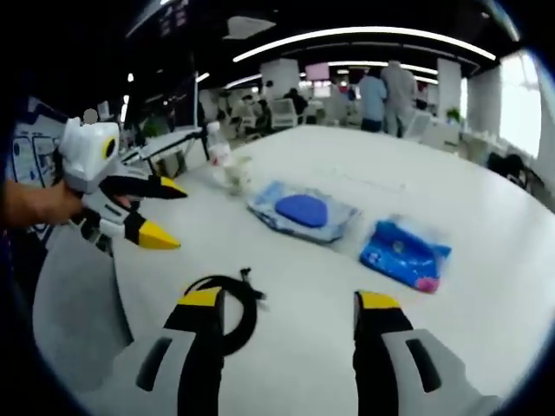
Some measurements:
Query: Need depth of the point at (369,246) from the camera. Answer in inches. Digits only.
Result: 9.7
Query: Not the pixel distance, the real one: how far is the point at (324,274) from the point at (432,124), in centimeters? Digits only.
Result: 287.4
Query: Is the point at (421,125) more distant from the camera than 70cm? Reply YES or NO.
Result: YES
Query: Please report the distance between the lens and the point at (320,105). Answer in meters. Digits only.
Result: 3.088
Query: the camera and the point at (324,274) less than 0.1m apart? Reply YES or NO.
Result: NO
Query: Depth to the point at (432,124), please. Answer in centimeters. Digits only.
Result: 177.0
